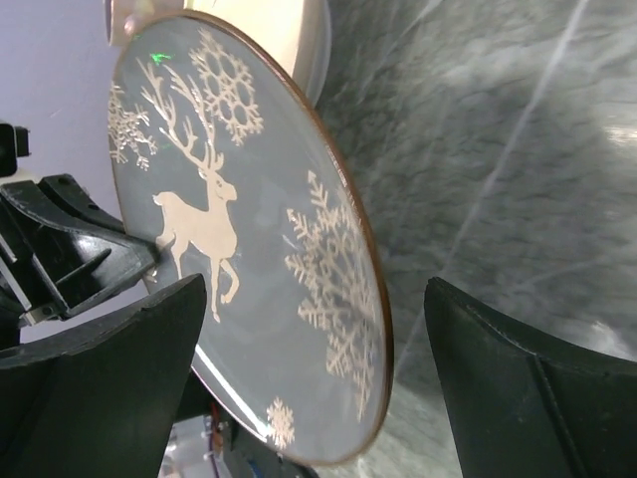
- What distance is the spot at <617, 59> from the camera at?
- approximately 13 cm
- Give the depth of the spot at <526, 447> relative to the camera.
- approximately 7 cm
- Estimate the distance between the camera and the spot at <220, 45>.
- approximately 13 cm
